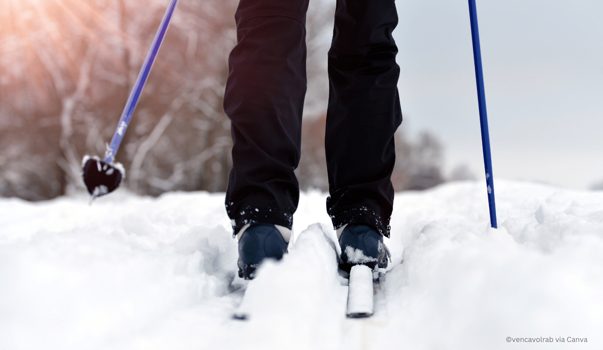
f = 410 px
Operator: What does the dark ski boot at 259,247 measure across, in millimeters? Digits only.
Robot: 90
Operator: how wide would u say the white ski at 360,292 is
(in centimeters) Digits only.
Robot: 4.5
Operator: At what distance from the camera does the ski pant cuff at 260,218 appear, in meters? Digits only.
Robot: 0.839
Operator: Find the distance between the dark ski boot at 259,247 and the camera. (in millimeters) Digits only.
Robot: 796
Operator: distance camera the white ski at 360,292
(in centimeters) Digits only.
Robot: 72.7
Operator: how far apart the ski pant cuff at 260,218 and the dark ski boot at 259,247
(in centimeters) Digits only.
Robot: 6.7
